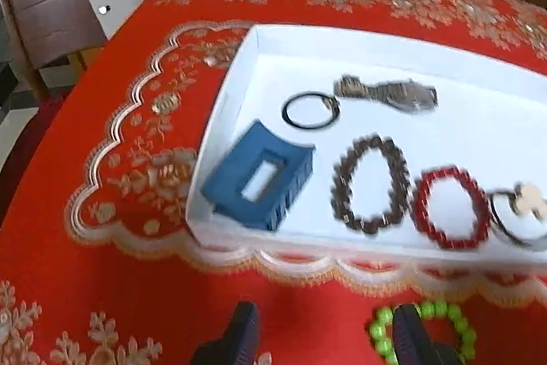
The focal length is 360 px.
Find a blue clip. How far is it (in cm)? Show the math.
Location: (259, 146)
Edges: (226, 155), (295, 198)
Size in the image = √((295 - 226)² + (198 - 155)²) = 81 px
Real size ≈ 5.2 cm
Depth = focal length × real size / size in the image = 360 × 5.2 / 81 = 23.1 cm
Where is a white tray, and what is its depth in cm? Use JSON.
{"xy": [503, 123], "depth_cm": 29.5}
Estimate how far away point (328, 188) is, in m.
0.243
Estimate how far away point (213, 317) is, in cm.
20.1
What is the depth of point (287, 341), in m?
0.199
